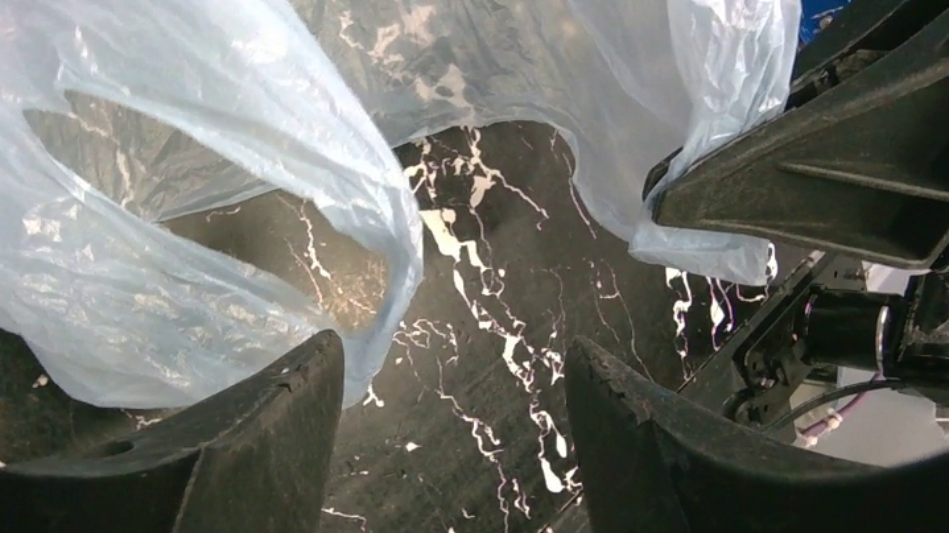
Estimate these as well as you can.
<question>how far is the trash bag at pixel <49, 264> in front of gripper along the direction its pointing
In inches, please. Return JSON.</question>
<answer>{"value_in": 0.8}</answer>
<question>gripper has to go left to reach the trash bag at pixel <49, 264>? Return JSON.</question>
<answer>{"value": true}</answer>
